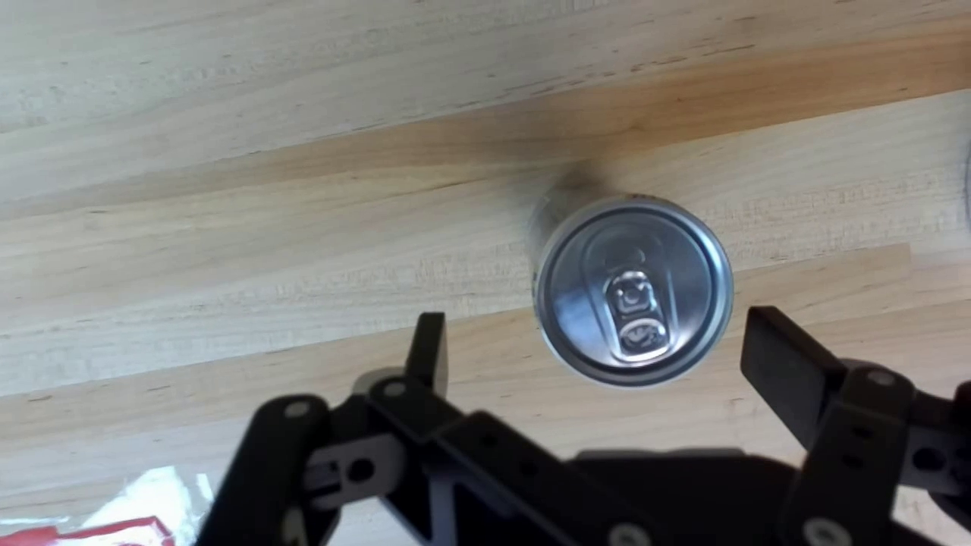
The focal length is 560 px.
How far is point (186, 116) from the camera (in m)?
0.265
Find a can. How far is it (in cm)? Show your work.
Pixel: (632, 270)
Edge pixels: (605, 383), (645, 195)
Span in pixels = √((645 - 605)² + (383 - 195)²) = 192 px
Physical span ≈ 5.3 cm
Distance = focal length × physical span / span in pixels = 560 × 5.3 / 192 = 15.5 cm
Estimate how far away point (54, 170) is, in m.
0.272
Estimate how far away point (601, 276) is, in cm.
15.3
